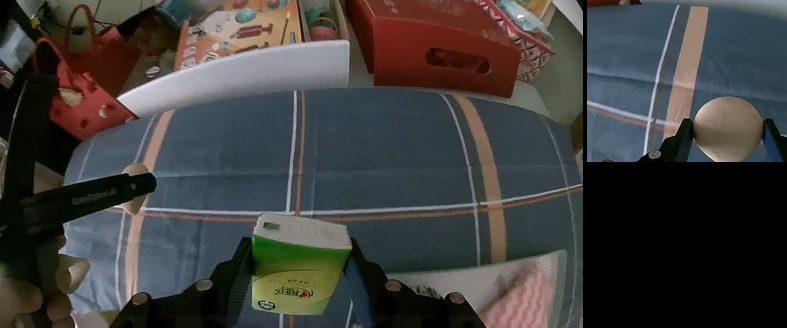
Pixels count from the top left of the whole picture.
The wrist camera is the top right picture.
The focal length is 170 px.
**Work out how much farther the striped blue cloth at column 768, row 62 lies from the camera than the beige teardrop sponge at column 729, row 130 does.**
Roughly 8.4cm.

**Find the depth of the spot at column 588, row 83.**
Roughly 21.9cm.

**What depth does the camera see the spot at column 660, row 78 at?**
Roughly 20.4cm.

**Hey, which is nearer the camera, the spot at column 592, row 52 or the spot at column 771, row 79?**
The spot at column 771, row 79.

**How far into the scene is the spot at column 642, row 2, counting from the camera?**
Roughly 28.1cm.

